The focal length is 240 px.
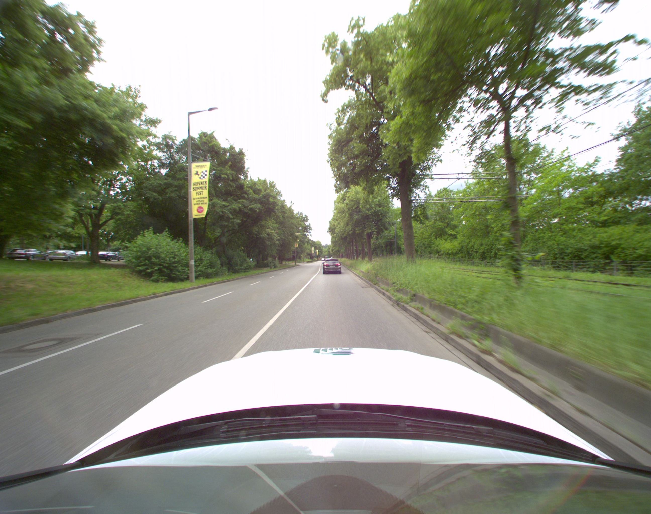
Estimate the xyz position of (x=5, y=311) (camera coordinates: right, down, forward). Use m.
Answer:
(-9.44, 1.59, 7.08)

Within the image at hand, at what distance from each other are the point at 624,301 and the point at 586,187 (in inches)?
973

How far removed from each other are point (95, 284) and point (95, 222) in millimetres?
13179

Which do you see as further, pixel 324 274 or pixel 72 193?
pixel 324 274

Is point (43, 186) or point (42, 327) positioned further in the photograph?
point (43, 186)

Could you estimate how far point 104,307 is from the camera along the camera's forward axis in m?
8.55

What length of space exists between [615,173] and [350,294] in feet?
76.2

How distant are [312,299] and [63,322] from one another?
708cm

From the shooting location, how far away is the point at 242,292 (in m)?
11.5

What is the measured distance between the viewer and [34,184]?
7.72 m

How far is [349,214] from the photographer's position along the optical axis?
28446mm

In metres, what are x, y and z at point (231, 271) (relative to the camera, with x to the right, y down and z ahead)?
(-10.27, 1.64, 25.46)

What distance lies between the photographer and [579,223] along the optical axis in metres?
19.3

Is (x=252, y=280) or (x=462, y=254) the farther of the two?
(x=462, y=254)

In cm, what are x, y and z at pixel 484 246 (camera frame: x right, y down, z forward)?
(1851, -102, 2929)

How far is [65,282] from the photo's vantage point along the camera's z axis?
11025mm

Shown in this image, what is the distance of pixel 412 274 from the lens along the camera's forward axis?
9.50 m

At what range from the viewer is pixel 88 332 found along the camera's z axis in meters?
5.52

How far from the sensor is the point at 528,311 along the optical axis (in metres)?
3.68

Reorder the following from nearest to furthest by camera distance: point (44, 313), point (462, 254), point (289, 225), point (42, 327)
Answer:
point (42, 327)
point (44, 313)
point (462, 254)
point (289, 225)

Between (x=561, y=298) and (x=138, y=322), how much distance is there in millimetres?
8647

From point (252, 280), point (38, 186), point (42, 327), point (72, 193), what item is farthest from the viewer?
point (252, 280)

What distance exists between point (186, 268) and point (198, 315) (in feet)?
37.3
